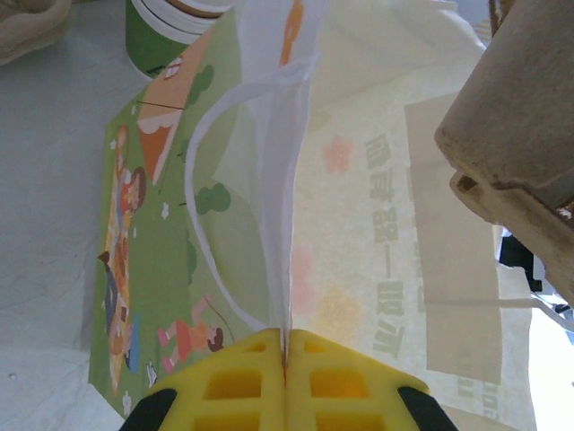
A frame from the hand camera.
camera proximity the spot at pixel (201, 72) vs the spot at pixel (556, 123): the spot at pixel (556, 123)
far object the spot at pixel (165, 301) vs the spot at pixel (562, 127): the spot at pixel (165, 301)
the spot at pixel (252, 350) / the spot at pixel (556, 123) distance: 76mm
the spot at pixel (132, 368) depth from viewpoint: 211mm
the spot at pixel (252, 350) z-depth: 79mm
